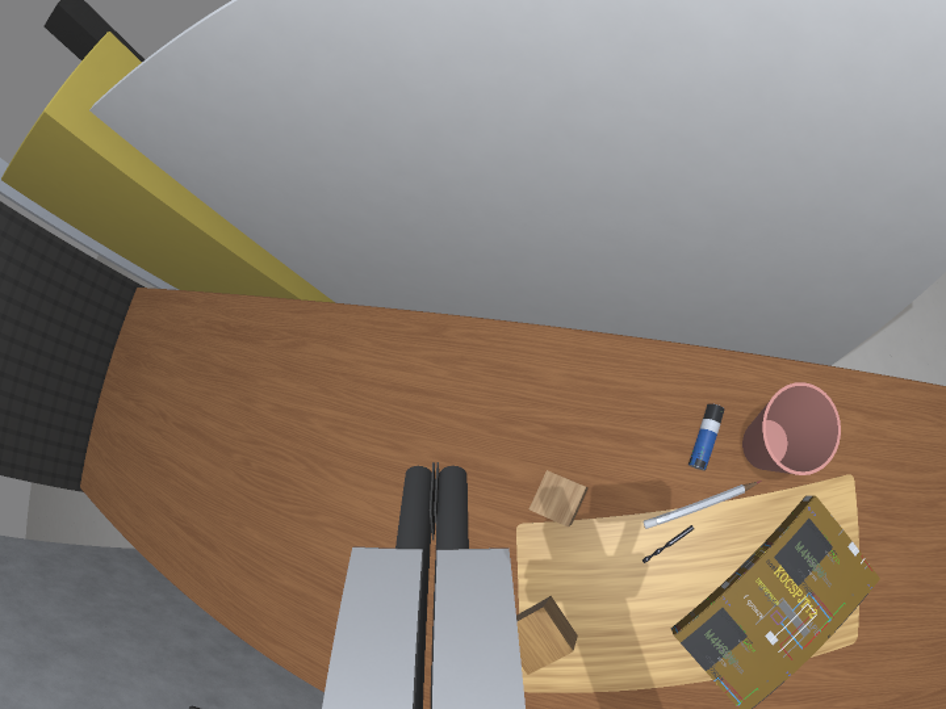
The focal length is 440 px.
Is the block at (544,636) to the gripper's left or to its right? Tell me briefly.

Going by the photo, right.

In gripper coordinates, how is the drill bit offset from the fingertips (millimetres)? Reply in plain English.

225 millimeters to the right, 250 millimeters down and 141 millimeters forward in the gripper frame.

How far would my fingertips travel in a straight line to get to the surface at (666,671) (millimetres)? Tell me briefly.

422 millimeters, roughly.

Where is the battery left-right relative to the gripper fingers, and how far (millimetres)? Tell me briefly.

From here, 263 millimeters to the right.

